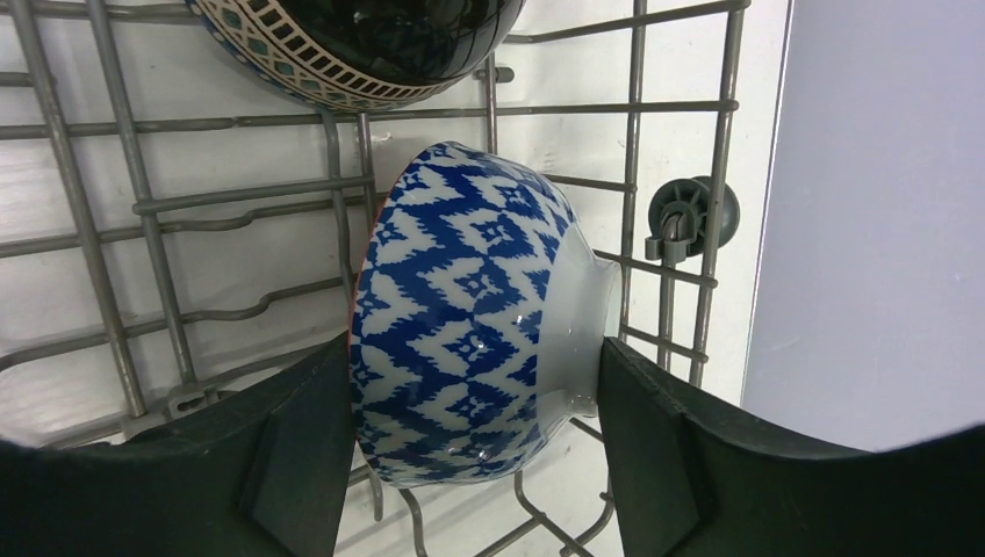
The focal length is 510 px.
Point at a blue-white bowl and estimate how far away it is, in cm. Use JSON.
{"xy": [487, 295], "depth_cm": 11.2}
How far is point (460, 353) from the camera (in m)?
0.111
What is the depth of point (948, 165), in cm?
35.9
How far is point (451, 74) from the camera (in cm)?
15.2
